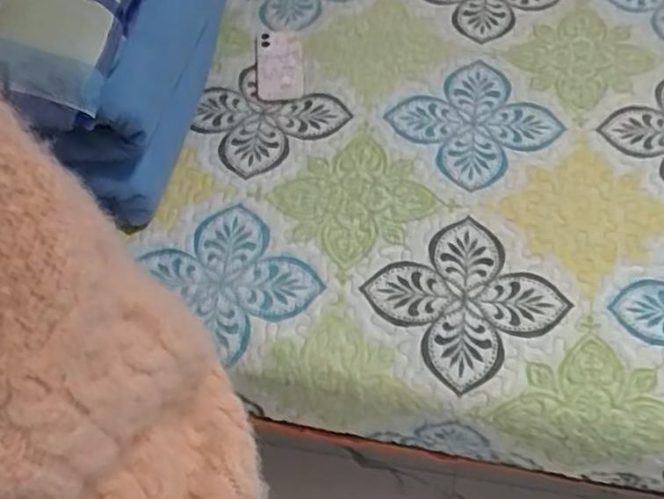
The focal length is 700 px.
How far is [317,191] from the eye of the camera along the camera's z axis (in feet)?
3.23

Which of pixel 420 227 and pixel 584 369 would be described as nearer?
pixel 584 369

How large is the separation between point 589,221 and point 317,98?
434mm

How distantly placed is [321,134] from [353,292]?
25.3 centimetres

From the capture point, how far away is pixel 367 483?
129.4 centimetres

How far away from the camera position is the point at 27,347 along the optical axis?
0.768 feet

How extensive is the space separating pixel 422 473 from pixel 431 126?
0.65 m

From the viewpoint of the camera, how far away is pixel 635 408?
2.739 ft

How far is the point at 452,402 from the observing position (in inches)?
33.42

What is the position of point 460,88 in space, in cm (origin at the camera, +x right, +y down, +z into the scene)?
(19.8, -24.7, 107.3)

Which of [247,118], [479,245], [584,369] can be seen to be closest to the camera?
[584,369]

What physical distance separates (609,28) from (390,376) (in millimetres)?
687

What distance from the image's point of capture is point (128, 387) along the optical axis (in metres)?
0.27

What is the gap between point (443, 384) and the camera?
33.70 inches

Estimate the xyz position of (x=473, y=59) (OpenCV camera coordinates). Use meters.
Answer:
(0.222, -0.298, 1.095)

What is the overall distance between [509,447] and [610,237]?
314 millimetres

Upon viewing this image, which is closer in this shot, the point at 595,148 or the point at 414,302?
the point at 414,302

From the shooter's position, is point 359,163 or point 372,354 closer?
point 372,354

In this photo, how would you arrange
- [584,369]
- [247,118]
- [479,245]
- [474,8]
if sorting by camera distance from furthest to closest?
1. [474,8]
2. [247,118]
3. [479,245]
4. [584,369]

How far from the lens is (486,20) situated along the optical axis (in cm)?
113.6

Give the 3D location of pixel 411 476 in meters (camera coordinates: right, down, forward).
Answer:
(0.147, 0.420, 1.293)

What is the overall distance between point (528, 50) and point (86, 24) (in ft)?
2.20

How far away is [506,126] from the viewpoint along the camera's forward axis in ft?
3.41
